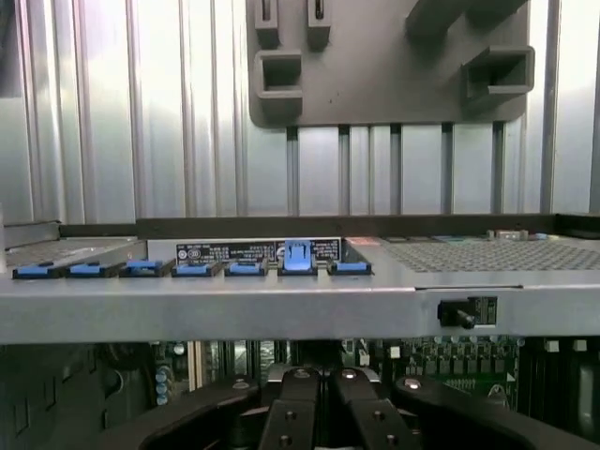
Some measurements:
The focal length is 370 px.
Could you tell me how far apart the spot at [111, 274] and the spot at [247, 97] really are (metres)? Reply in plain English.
About 0.183 m.
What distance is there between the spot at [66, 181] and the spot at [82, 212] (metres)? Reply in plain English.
About 0.027 m.
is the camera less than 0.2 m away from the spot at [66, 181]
No
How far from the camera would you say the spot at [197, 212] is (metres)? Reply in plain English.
The camera is 0.284 m from the spot at [197, 212].
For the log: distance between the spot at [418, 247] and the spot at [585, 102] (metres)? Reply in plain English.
0.200 m
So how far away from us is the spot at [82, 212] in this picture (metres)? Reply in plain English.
Depth: 0.283 m.
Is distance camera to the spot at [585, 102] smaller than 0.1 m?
No
